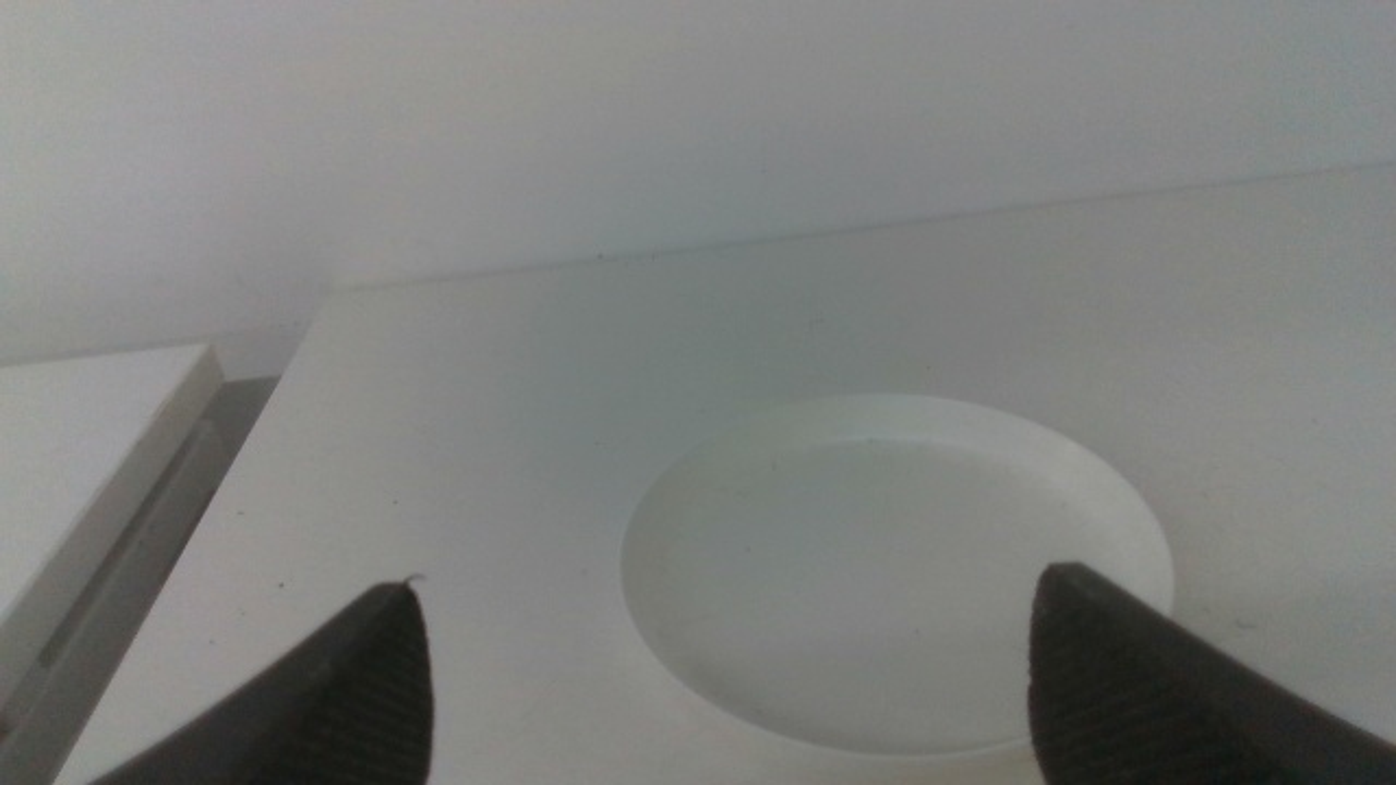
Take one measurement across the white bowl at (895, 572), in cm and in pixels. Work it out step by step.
True span: about 17.8 cm
Edge pixels: (622, 574), (1172, 574)
Span in pixels = 1172 - 622 = 550 px
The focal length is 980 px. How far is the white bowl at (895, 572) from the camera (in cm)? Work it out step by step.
Distance = focal length * true span / span in pixels = 980 * 17.8 / 550 = 31.7 cm
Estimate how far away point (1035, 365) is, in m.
0.457
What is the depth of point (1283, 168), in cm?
62.1
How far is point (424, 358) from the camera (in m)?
0.528
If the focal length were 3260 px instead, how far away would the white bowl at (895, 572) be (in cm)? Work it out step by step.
Distance = focal length * true span / span in pixels = 3260 * 17.8 / 550 = 105.5 cm
